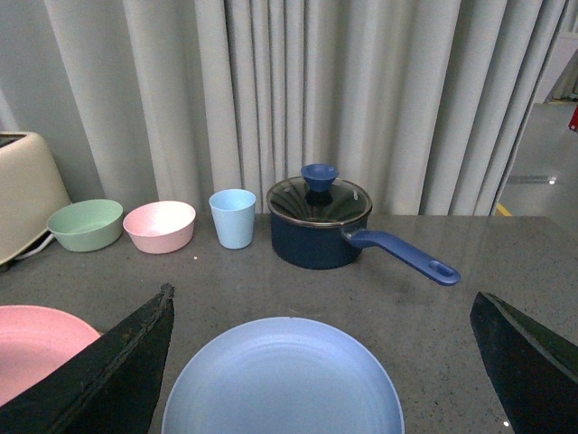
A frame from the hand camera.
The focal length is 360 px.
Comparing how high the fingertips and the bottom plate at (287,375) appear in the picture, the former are higher.
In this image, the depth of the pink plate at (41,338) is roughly 410mm.
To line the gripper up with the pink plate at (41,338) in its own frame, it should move 295mm left and 253mm down.
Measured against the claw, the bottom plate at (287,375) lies left.
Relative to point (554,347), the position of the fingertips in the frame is higher.
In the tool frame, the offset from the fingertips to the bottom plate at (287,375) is 10mm left, 275mm down and 181mm forward.
